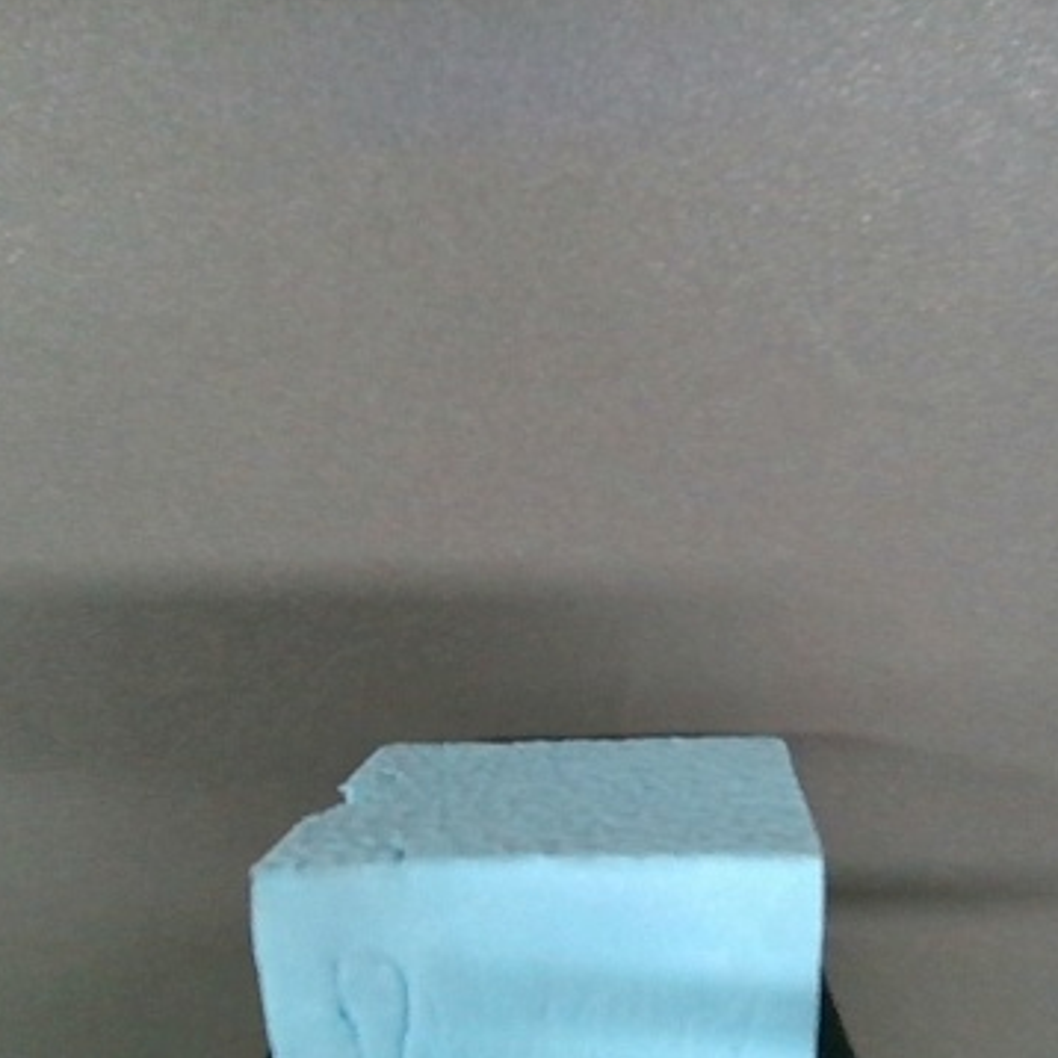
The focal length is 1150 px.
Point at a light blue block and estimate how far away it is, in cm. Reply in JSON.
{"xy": [539, 956], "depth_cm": 10.9}
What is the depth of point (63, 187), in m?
0.17
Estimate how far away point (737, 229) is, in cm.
17.1
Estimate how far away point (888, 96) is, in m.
0.17
